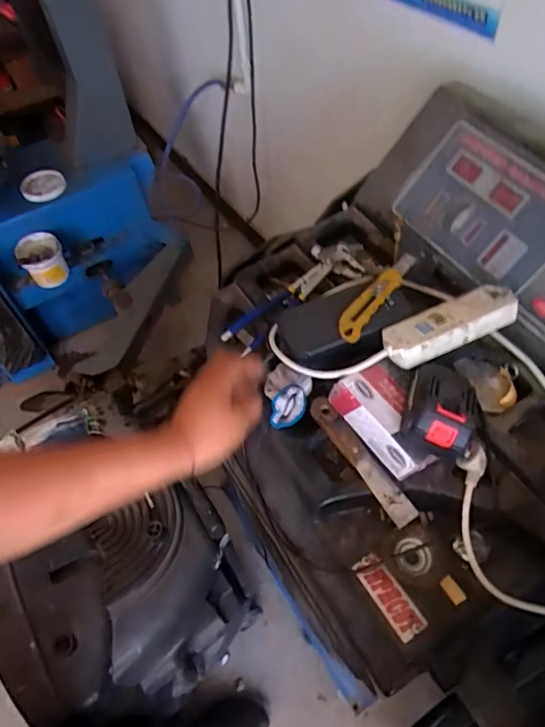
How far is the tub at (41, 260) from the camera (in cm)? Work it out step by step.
Edge pixels: (32, 233), (51, 289)
True span across the view ≈ 17.7 cm
Span in the image = √((51 − 32)² + (289 − 233)²) = 59 px
Focal length ≈ 500 px
Depth = focal length × true span / span in the image = 500 × 17.7 / 59 = 150.0 cm
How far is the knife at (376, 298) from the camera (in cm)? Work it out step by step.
Edge pixels: (408, 254), (341, 338)
True span across the view ≈ 14.4 cm
Span in the image = √((408 − 341)² + (338 − 254)²) = 107 px
Depth = focal length × true span / span in the image = 500 × 14.4 / 107 = 67.3 cm
